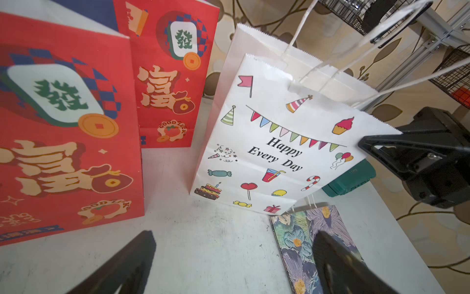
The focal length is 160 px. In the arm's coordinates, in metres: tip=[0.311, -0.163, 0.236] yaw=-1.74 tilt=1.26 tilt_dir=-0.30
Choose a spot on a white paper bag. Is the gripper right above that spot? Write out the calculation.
White paper bag: at (266, 153)
Going straight down, the gripper lands at: (175, 285)
Error right in the image ≈ 0.072 m
Error up in the image ≈ 0.129 m
Image right, in the arm's axes = (cos(yaw), sin(yaw)) = (cos(-1.74), sin(-1.74)) = (-0.168, -0.986)
Image up, in the arm's axes = (-sin(yaw), cos(yaw)) = (0.986, -0.168)
Move = error right * image right + error up * image up = 0.072 * (-0.168, -0.986) + 0.129 * (0.986, -0.168) = (0.115, -0.093) m
New position = tip + move = (0.311, -0.163) + (0.115, -0.093) = (0.426, -0.256) m
Distance to move = sqrt(0.115^2 + (-0.093)^2) = 0.148 m
Lined up (within 0.02 m)? 0.148 >= 0.02, so no
